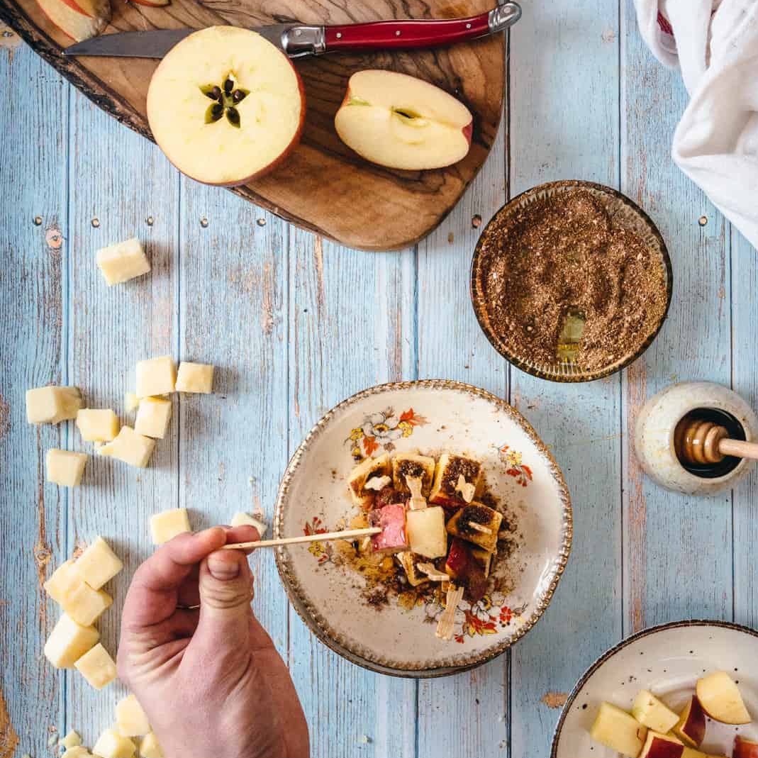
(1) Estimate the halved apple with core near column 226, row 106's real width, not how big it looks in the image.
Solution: 75 mm
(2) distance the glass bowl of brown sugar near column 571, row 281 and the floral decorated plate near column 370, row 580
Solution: Somewhere around 180 mm.
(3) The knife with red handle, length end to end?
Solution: Roughly 222 mm at its longest.
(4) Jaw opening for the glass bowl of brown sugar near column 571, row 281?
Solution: About 101 mm, judging by the image.
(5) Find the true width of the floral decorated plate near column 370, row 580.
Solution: I'd put it at 150 mm.
